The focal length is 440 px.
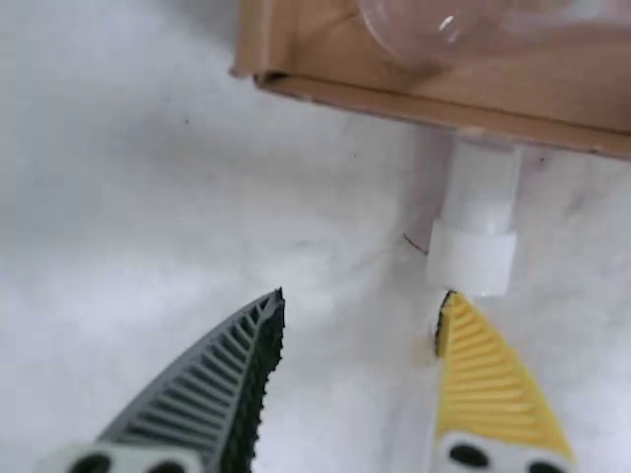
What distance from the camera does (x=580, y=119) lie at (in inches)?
5.17

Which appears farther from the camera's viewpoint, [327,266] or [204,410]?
[327,266]

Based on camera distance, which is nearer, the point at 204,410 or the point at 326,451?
the point at 204,410

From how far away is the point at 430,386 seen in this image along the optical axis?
165mm

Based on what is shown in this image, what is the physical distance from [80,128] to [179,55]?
37mm

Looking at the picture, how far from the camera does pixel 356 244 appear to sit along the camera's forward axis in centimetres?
14.9

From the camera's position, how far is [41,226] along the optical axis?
0.463 feet

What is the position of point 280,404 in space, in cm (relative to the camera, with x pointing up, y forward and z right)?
(-6.3, 16.8, -1.4)

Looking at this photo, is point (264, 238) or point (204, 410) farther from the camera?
point (264, 238)

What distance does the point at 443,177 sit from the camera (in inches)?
5.65

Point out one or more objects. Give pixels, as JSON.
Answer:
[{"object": "box", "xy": [394, 99]}]

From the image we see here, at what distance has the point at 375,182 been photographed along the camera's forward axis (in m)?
0.143

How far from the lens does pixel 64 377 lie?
0.163 meters

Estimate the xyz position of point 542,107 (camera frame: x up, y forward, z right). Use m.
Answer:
(0.038, 0.131, 0.066)

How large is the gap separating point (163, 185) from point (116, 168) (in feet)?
0.047

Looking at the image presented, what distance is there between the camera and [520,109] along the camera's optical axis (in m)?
0.131

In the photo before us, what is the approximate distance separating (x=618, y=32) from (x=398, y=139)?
0.224 ft

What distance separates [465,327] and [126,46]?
0.121m
